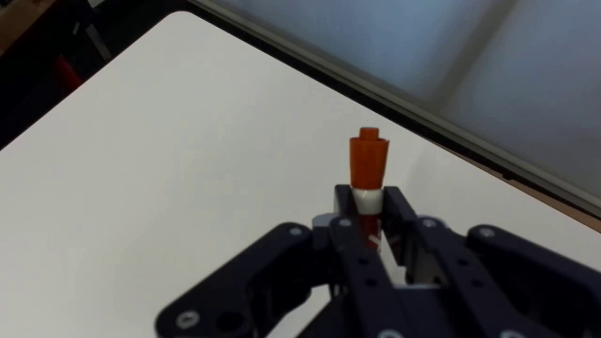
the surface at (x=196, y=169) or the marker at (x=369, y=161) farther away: The surface at (x=196, y=169).
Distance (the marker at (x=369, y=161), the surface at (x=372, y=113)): 18.4 centimetres.
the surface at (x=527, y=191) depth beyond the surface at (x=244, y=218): 85.6 centimetres.
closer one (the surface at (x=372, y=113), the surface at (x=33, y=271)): The surface at (x=33, y=271).
